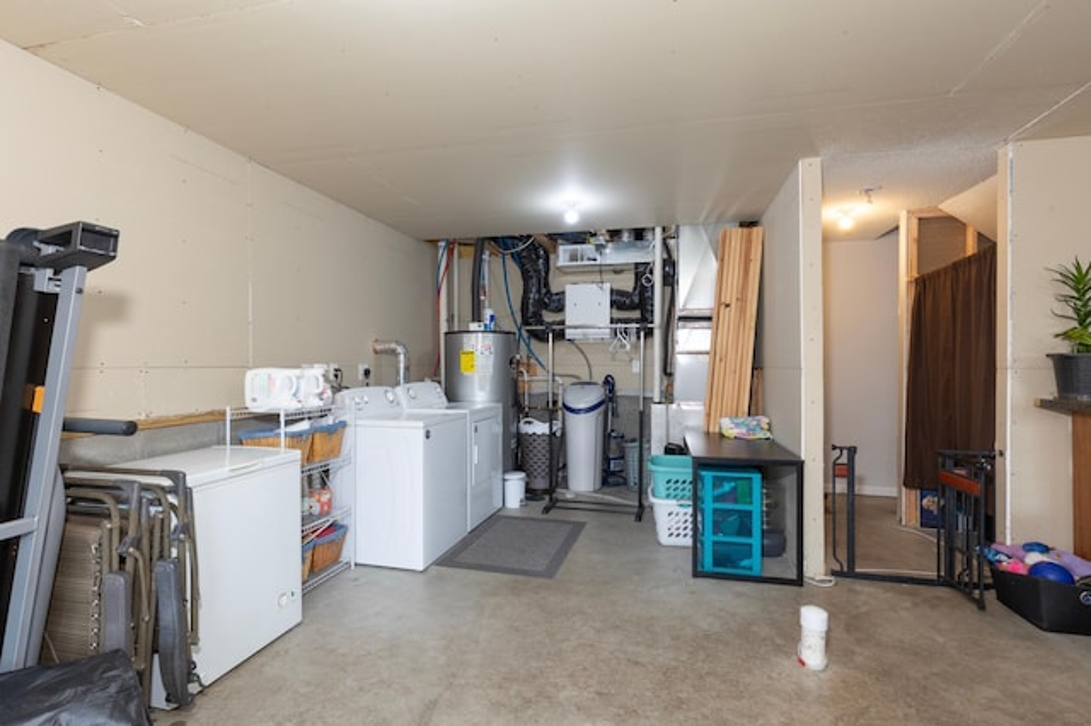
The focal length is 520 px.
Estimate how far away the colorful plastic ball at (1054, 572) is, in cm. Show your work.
Opposite edges: (1028, 569), (1074, 579)
Physical span ~ 21.9 cm
Span in the image = sqrt((1074 - 1028)**2 + (579 - 569)**2) = 47 px
Distance from the camera = focal length * physical span / span in the image = 520 * 21.9 / 47 = 242.3 cm
